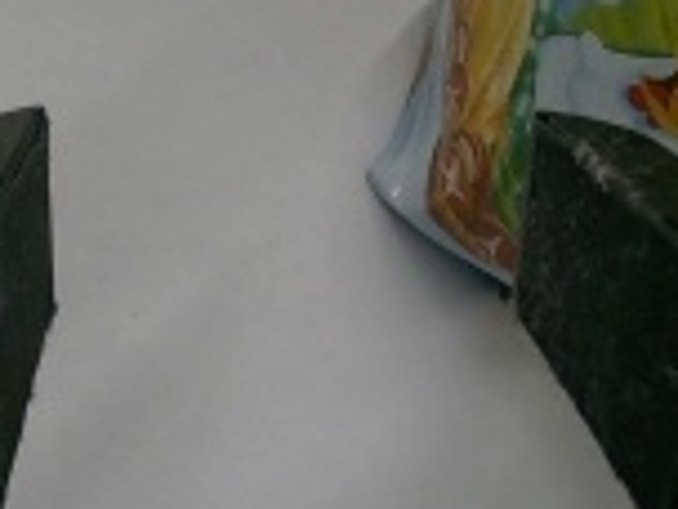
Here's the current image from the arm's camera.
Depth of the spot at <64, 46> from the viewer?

7.3 in

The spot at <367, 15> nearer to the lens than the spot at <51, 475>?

No

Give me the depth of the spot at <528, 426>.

7.5 in

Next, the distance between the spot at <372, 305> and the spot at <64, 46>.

3.1 in

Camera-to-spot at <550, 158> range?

4.0 in

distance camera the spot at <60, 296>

6.6 in

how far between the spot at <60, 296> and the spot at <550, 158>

3.9 in

